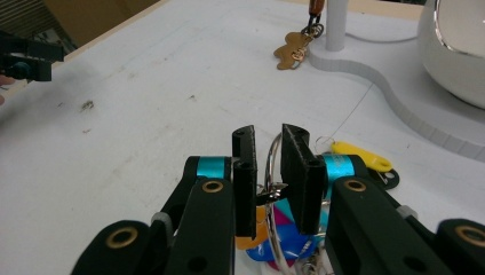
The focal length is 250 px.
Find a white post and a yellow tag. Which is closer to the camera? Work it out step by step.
White post: pixel (338, 20), depth ≈ 25.5 cm
Yellow tag: pixel (378, 163), depth ≈ 18.8 cm
Comparison: 18.8 < 25.5
Closer: yellow tag
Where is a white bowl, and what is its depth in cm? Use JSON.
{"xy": [452, 21], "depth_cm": 19.2}
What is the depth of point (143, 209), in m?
0.216
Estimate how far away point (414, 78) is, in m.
0.226
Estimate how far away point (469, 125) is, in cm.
18.7
